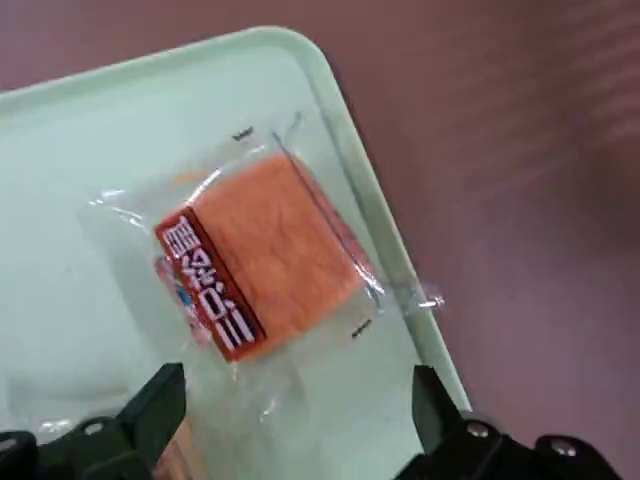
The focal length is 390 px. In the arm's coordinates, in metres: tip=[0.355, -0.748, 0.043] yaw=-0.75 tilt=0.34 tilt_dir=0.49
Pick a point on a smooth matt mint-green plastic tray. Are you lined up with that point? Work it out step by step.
Smooth matt mint-green plastic tray: at (116, 125)
Going straight down, the gripper lands at: (297, 361)
Error right in the image ≈ -0.102 m
Error up in the image ≈ 0.125 m
Image right, in the arm's axes = (cos(yaw), sin(yaw)) = (cos(-0.75), sin(-0.75)) = (0.732, -0.682)
Image up, in the arm's axes = (-sin(yaw), cos(yaw)) = (0.682, 0.732)
Move = error right × image right + error up × image up = -0.102 × (0.732, -0.682) + 0.125 × (0.682, 0.732) = (0.011, 0.161) m
Target = tip + move = (0.355, -0.748) + (0.011, 0.161) = (0.366, -0.587) m
Distance to move = √(0.011² + 0.161²) = 0.161 m
Lined up (within 0.02 m)? 0.161 ≥ 0.02, so no
